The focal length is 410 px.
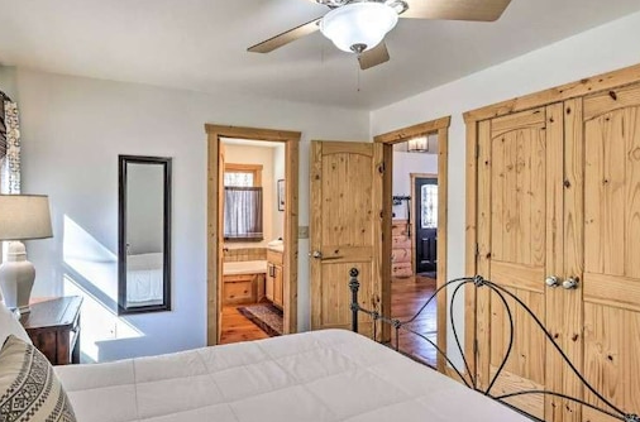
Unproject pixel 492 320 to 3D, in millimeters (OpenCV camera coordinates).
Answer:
(1264, 808, 3141)

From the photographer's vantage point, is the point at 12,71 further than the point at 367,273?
No

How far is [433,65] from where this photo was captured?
310cm

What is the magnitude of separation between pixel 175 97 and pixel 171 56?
81 cm

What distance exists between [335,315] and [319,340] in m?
2.17

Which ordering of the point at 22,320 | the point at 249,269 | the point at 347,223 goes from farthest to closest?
the point at 249,269 → the point at 347,223 → the point at 22,320

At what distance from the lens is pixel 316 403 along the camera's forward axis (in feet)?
4.78

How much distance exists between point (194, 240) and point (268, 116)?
1399mm

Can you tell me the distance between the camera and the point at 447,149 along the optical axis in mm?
3579

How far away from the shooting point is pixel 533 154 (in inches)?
114

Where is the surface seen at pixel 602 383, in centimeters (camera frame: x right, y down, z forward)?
(162, 100, 251)

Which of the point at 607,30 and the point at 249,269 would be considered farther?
the point at 249,269

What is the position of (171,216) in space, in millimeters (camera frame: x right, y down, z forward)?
(-1324, 51, 3536)

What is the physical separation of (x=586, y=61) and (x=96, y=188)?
3591 millimetres

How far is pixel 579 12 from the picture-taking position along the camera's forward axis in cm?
233

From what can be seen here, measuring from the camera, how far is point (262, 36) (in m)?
2.48

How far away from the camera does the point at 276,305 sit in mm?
5503

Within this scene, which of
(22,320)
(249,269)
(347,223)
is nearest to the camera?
(22,320)

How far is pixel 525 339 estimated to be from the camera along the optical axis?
2.91 metres

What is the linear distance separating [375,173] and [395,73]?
130cm

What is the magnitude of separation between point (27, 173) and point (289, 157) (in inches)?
89.5

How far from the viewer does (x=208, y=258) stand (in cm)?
369

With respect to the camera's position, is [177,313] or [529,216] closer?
[529,216]
